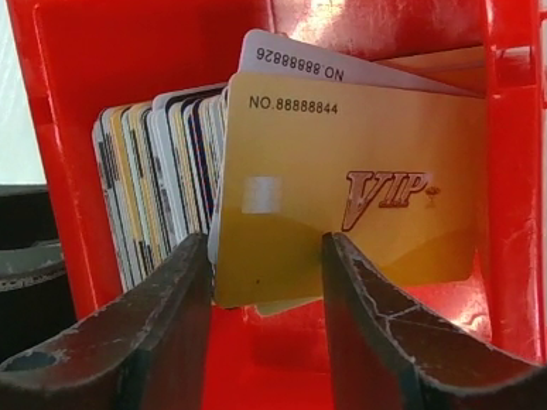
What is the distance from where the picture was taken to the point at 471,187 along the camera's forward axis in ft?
0.524

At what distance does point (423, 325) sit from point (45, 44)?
11.3cm

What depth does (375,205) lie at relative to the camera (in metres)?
0.150

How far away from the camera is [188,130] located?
0.146 m

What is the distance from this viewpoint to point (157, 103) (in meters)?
0.149

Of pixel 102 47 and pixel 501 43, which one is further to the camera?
pixel 102 47

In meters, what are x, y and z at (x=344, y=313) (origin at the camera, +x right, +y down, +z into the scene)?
(0.013, 0.019, 0.111)

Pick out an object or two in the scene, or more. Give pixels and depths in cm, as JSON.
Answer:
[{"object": "red bin", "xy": [512, 119], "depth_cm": 12.8}]

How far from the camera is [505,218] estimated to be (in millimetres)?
136

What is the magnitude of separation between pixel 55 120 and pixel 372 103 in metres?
0.080

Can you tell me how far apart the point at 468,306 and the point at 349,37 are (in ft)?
0.293

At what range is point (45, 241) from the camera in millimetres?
212

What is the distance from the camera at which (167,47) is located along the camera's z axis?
0.554 ft

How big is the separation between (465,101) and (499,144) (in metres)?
0.028

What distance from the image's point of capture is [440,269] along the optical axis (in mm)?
162

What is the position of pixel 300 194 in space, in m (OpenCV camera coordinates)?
(0.006, -0.003, 0.142)

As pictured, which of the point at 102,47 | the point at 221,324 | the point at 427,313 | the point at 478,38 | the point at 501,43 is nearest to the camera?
the point at 427,313

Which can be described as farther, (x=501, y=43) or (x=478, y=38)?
(x=478, y=38)
